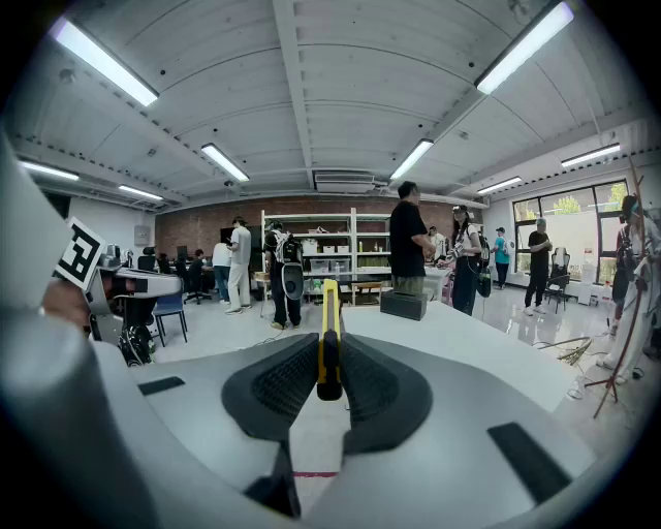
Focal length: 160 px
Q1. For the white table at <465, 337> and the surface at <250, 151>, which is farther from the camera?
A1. the surface at <250, 151>

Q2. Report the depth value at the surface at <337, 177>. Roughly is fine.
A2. 305 centimeters

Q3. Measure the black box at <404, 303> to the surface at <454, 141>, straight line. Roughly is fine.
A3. 291 centimeters

